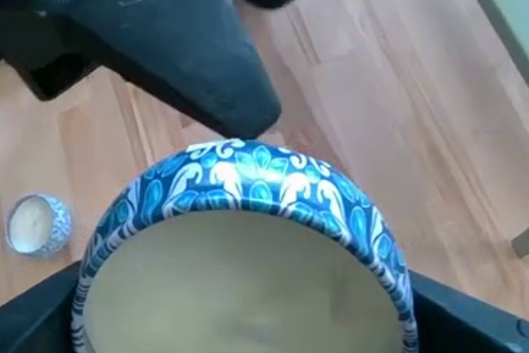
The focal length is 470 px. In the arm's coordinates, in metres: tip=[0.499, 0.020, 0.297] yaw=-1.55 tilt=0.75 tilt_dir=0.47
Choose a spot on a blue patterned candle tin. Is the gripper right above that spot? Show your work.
Blue patterned candle tin: at (248, 297)
Spot straight below the gripper: (243, 278)
Offset right in the picture ≈ 0.005 m
Offset up in the picture ≈ -0.006 m
Picture right, in the arm's axes = (cos(yaw), sin(yaw)) = (cos(-1.55), sin(-1.55)) = (0.021, -1.000)
Picture up, in the arm's axes = (-sin(yaw), cos(yaw)) = (1.000, 0.021)
Move = offset right × picture right + offset up × picture up = 0.005 × (0.021, -1.000) + (-0.006) × (1.000, 0.021) = (-0.006, -0.005) m
Target = tip + move = (0.499, 0.020) + (-0.006, -0.005) = (0.493, 0.015) m
Length of the move = √((-0.006)² + (-0.005)²) = 0.008 m
Lined up (within 0.02 m)? 0.008 < 0.02, so yes
